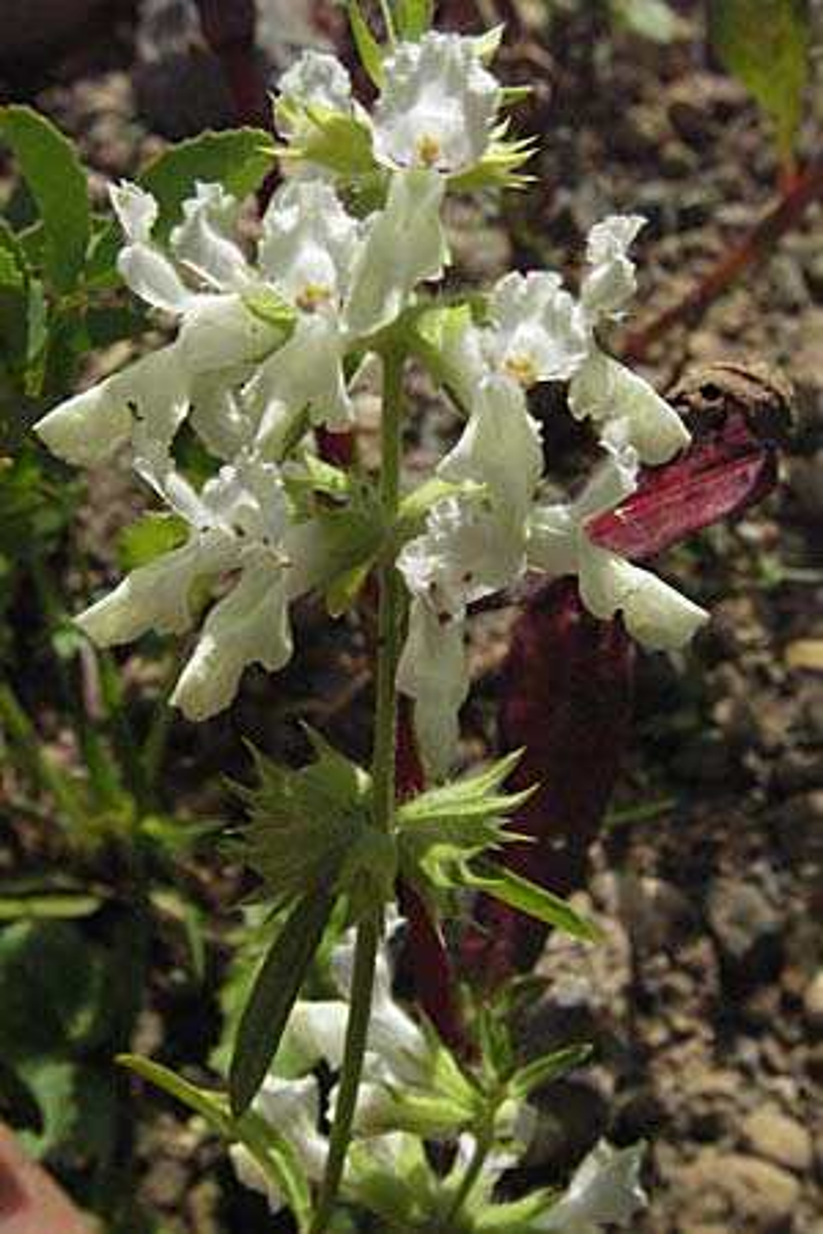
Is it more than 20 cm from the camera to the green leaf at <275, 996>?
Answer: yes
Is it more than 10 cm from the camera to the white flower at <440, 612>?
Answer: yes
Is it more than 10 cm from the camera to the small white petal at <434, 684>?
Answer: yes
Is it more than 10 cm from the camera to the green calyx at <316, 835>?
Answer: yes
